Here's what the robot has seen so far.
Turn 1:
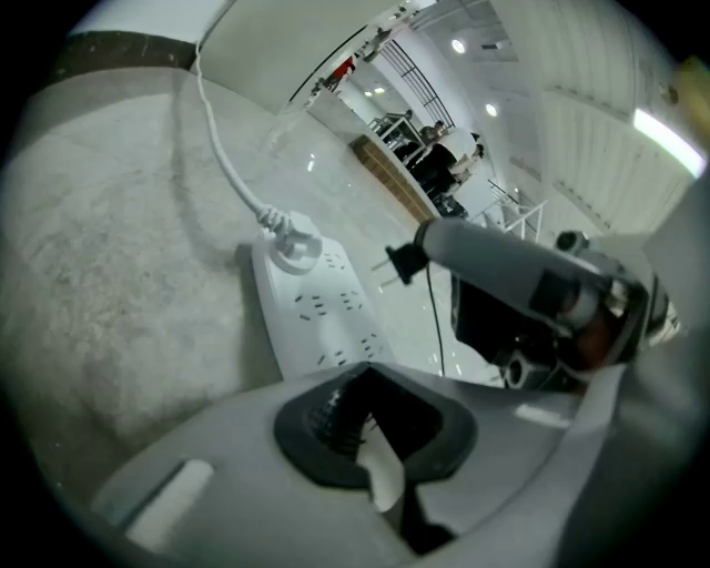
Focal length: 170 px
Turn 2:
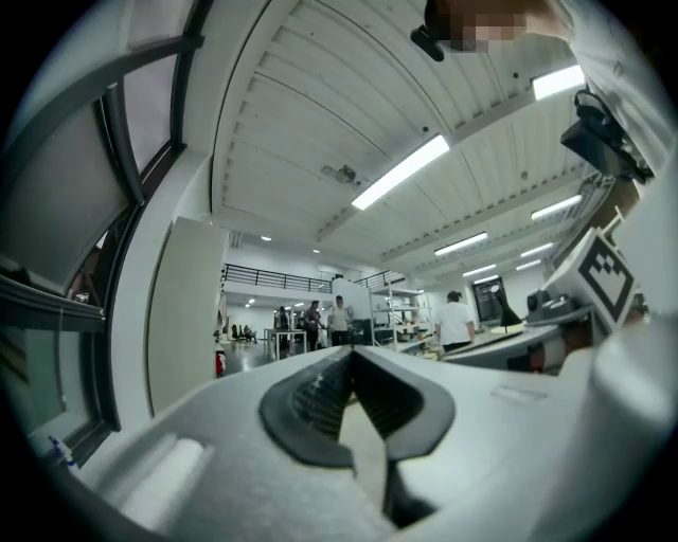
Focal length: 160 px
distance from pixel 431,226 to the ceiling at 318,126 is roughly 100.8 inches
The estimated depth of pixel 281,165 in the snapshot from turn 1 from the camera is 9.2 inches.
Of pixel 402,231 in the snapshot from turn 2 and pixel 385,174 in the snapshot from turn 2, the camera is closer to pixel 385,174 in the snapshot from turn 2.
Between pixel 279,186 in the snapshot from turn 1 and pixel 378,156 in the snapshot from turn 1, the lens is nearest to pixel 279,186 in the snapshot from turn 1.
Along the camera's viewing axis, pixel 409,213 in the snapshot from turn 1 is 59.9 inches out.
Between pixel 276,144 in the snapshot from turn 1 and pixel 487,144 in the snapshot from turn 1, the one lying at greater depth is pixel 487,144 in the snapshot from turn 1.
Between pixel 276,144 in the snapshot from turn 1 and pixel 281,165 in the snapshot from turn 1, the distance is 4.1 inches.
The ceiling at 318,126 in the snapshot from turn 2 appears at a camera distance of 46.7 inches.
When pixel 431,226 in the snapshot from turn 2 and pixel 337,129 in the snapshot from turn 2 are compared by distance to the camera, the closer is pixel 337,129 in the snapshot from turn 2.
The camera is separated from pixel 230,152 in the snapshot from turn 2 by 50.1 inches.
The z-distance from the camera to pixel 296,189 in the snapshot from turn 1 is 9.1 inches.
